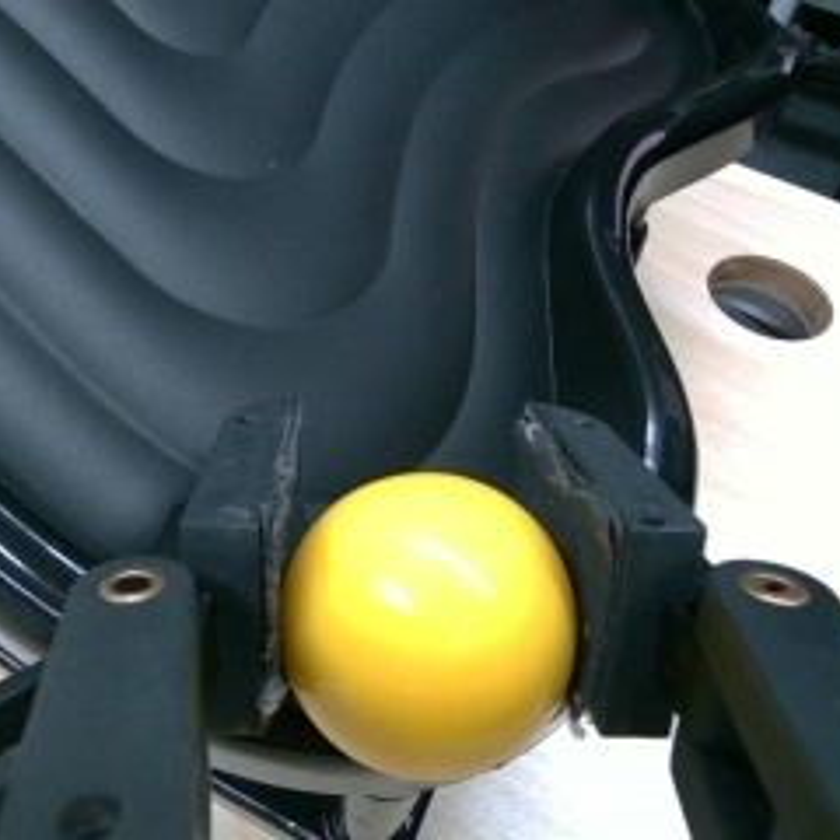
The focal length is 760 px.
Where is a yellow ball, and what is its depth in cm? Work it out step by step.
Location: (428, 603)
Endpoints: (428, 474), (428, 778)
Size in pixels = 778 - 474 = 304 px
Real size ≈ 3.1 cm
Distance = focal length · real size / size in pixels = 760 · 3.1 / 304 = 7.8 cm
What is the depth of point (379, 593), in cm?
7.6
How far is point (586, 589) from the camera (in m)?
0.08
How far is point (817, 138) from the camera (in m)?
1.46
